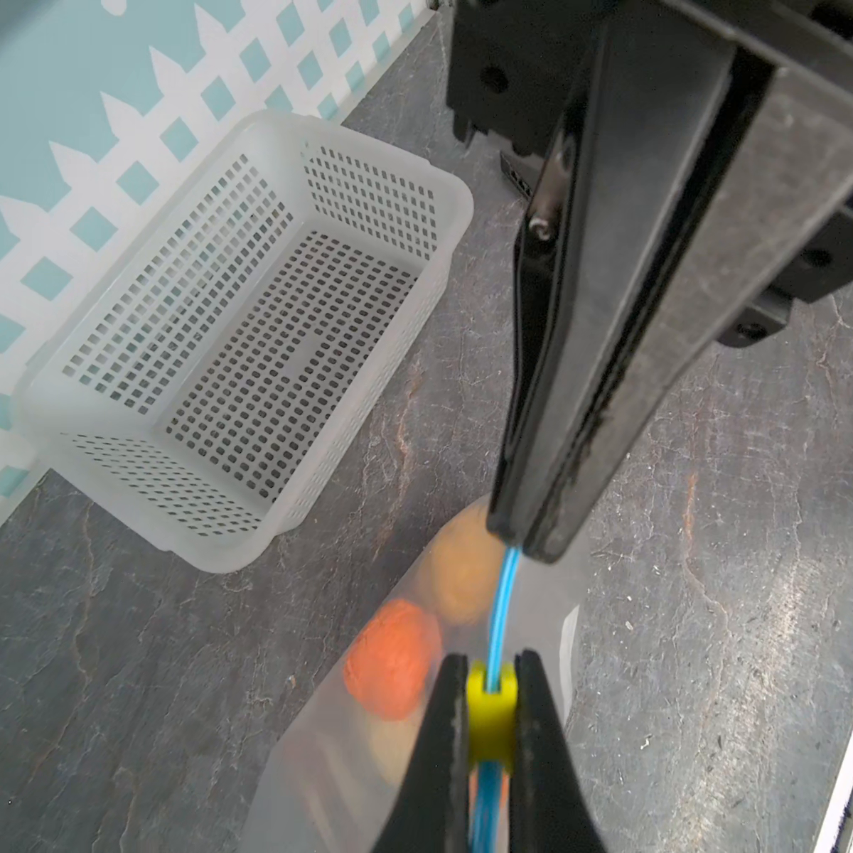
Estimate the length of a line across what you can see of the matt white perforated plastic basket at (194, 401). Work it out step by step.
True size ≈ 35.6 cm
Edge pixels: (119, 518), (358, 133)
Size in pixels = √((358 - 119)² + (518 - 133)²) = 453 px
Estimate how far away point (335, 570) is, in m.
0.416
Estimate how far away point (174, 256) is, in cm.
44.7
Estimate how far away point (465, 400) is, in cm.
45.7
